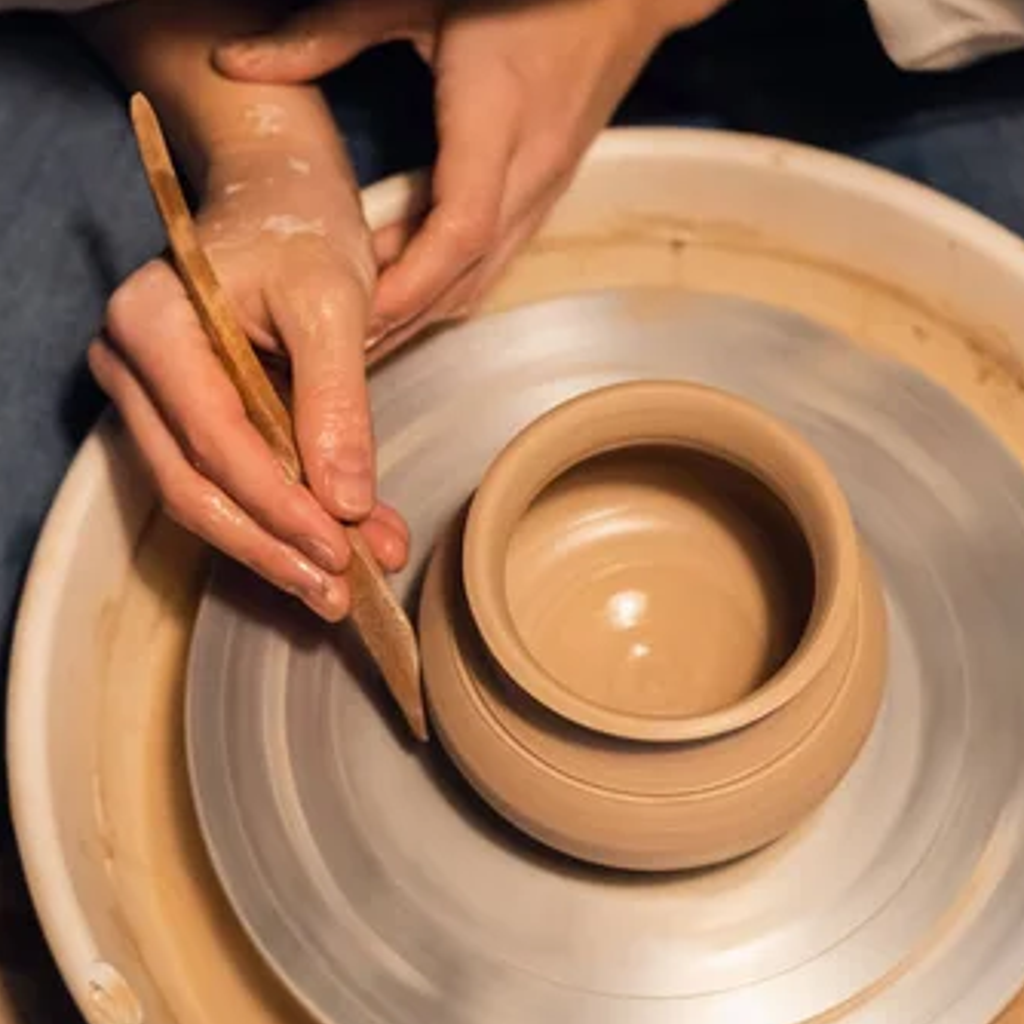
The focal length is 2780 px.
Q: Estimate the distance that separates the spot at (909, 314) and the spinning clay vessel at (654, 633). I need it in cm.
A: The distance is about 17.1 cm.
Q: How far away from the viewer does the pointed wooden tool at (274, 418) sit? I need it in cm.
A: 78.6 cm.
Q: How far does the camera sit from the spot at (72, 912)? I need it in cm.
A: The camera is 79.4 cm from the spot at (72, 912).
Q: From where this photo was taken, how far away is the bowl rim at (679, 433)? I need it in cm.
A: 79.0 cm, roughly.
Q: Does the spinning clay vessel lie beyond 120 cm of the camera?
A: No.
Q: Based on this photo, what's the distance between the bowl rim at (679, 433) and the pointed wooden tool at (274, 418)? I need it in cm.
A: 11.5 cm or so.
